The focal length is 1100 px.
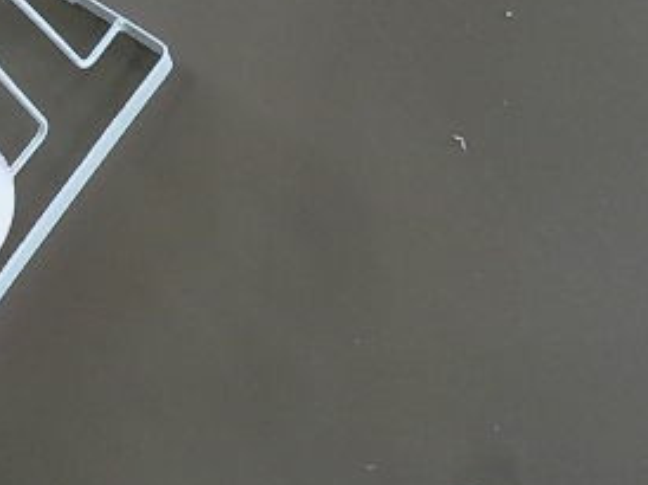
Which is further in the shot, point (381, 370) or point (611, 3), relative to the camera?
point (611, 3)

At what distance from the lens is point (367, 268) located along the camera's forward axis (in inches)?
17.81

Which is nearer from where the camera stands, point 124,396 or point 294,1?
point 124,396

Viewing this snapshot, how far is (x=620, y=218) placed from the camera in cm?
45.7

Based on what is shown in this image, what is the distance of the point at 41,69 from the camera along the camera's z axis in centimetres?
47.6

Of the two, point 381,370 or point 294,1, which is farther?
point 294,1

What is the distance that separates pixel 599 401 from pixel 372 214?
0.116 m

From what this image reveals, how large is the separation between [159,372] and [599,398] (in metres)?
0.174

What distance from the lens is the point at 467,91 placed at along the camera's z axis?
1.547 feet

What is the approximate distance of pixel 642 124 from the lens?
0.467 metres

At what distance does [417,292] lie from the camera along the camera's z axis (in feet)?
1.477

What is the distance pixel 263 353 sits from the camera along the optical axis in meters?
0.444

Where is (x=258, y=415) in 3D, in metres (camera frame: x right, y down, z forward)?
(-0.026, 0.068, 0.438)

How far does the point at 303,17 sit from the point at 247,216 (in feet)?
0.309

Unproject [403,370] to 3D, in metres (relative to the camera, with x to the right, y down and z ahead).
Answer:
(0.031, 0.050, 0.442)

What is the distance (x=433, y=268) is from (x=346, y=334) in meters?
0.045

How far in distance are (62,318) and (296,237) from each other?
0.331 feet

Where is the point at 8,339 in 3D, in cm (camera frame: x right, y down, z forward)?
(-12.8, 3.9, 44.6)

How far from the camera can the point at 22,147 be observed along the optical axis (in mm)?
467

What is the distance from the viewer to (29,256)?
0.454m

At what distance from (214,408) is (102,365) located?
1.90 inches
